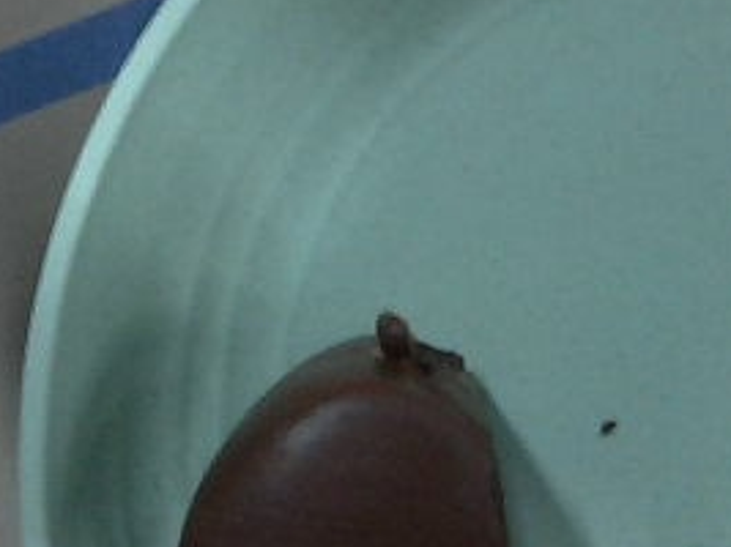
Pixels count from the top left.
1. Quick sanity check: point (587, 9) more than 16 inches out from the camera? Answer yes or no.
no
2. How far off is point (277, 430) from whoever took this picture? Give it in inches.
5.9
3. Say how far point (277, 430) is from point (97, 417). Give it in inches.
1.1
4. Taking depth into account, what's the distance between point (195, 269) and point (587, 9)? Give it in inches.
2.5
5. How far away from the viewer does point (614, 214) sit? Give it in inches.
6.9
6. Find the distance between point (212, 362) and the camera. Give it in inches.
6.9
7. Q: distance between point (36, 428) and point (614, 214)? Give it in inches.
3.2
8. How far off is point (97, 417) from whoever took this picture? Give it in inches.
6.5
